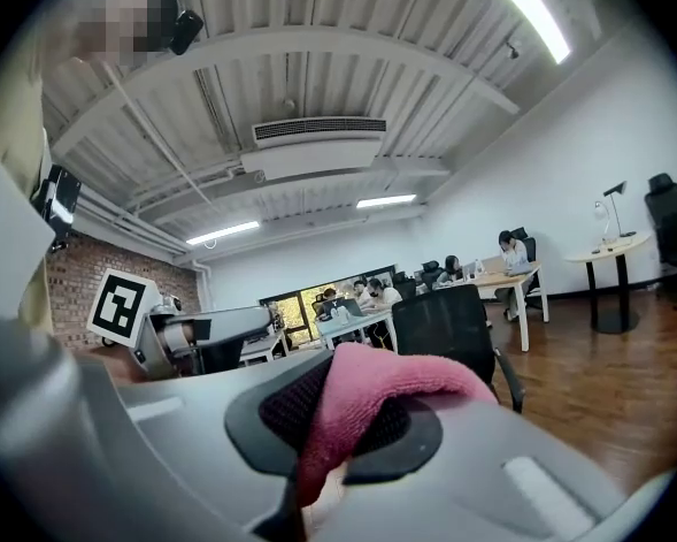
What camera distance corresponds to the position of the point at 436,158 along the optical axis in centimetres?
258.6

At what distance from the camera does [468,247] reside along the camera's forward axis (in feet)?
9.261

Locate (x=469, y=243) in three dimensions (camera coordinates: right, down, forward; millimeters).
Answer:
(2462, -509, 2779)

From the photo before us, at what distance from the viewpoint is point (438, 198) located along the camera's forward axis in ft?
10.487

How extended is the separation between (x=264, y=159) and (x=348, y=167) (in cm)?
103.6

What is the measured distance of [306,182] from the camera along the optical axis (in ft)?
7.047

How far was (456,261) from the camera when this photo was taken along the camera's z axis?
2170 millimetres

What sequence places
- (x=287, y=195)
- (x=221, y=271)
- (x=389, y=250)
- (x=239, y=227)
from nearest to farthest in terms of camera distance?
(x=239, y=227) → (x=287, y=195) → (x=221, y=271) → (x=389, y=250)

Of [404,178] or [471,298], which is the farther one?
[404,178]

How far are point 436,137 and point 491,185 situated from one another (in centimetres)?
115.5

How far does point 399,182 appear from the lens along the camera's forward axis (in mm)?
3175

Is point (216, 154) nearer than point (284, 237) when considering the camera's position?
Yes

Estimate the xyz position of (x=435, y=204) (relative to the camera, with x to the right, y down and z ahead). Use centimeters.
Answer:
(210.0, -144.6, 334.0)

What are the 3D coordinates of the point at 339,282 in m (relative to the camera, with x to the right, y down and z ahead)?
(0.027, 0.264, 3.973)

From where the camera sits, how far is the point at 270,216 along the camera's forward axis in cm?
329.2

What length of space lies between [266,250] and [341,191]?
2.028 metres

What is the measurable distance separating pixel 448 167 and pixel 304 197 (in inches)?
109.04

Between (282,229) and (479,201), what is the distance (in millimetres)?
3567

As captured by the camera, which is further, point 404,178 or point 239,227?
point 404,178

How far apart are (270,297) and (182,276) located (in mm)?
1872

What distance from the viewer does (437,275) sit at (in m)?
2.583

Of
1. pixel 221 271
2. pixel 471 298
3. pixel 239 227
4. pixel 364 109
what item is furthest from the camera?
pixel 221 271

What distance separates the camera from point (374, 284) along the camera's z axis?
2.024 meters
